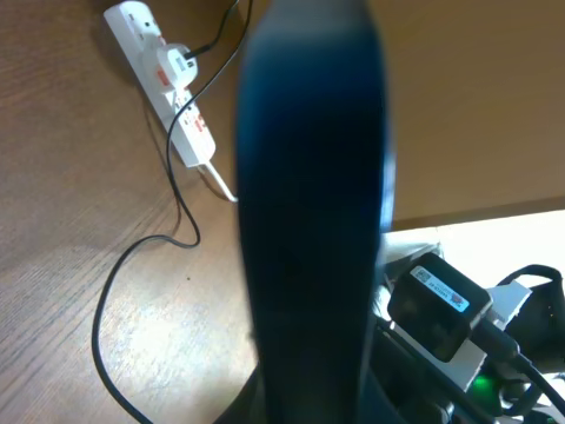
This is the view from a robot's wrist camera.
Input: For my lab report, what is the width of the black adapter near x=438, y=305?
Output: 43 millimetres.
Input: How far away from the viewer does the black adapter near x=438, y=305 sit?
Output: 189 millimetres.
